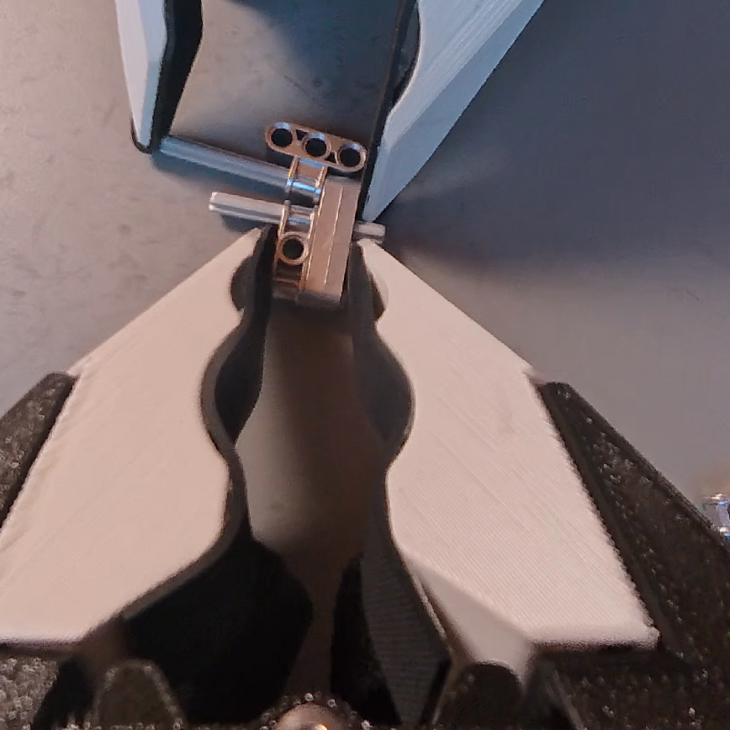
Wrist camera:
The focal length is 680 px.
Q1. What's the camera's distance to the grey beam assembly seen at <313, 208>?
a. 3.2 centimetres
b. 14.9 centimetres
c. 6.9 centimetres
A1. b. 14.9 centimetres

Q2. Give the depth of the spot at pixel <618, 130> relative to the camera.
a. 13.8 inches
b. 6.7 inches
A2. b. 6.7 inches

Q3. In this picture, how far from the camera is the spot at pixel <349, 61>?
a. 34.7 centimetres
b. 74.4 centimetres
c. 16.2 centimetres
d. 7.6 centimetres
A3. c. 16.2 centimetres

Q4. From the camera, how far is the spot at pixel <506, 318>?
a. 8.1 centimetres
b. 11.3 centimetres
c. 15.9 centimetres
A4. c. 15.9 centimetres

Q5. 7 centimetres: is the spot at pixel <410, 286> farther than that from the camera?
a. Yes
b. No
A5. a. Yes

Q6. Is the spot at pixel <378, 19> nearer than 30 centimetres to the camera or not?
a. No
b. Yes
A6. b. Yes

